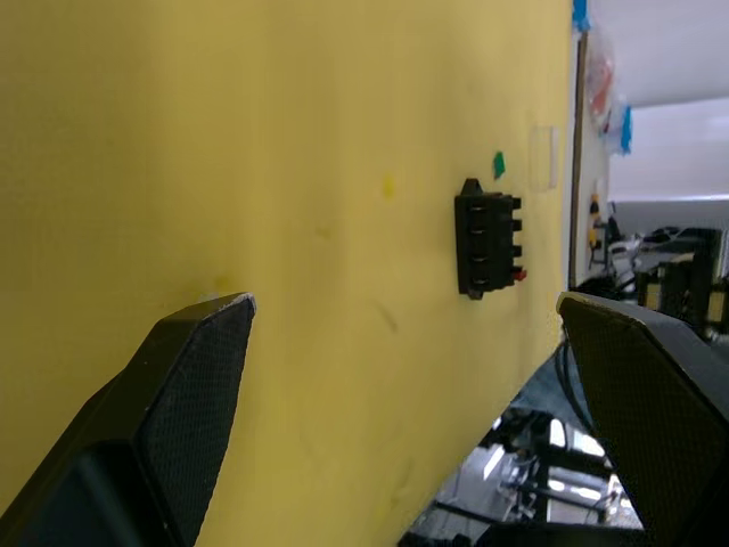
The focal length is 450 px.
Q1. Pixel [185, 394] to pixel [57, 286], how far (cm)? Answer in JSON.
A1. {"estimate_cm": 4.0}

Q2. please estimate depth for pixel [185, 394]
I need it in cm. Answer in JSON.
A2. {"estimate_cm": 6.7}

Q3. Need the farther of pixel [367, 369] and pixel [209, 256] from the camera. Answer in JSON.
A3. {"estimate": "pixel [367, 369]"}

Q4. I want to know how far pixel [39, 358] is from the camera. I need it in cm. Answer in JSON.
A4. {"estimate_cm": 8.2}

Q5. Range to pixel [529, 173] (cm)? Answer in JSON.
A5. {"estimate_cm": 41.9}

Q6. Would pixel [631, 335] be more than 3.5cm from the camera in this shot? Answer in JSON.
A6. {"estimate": true}

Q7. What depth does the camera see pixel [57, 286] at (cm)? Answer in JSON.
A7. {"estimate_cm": 8.5}

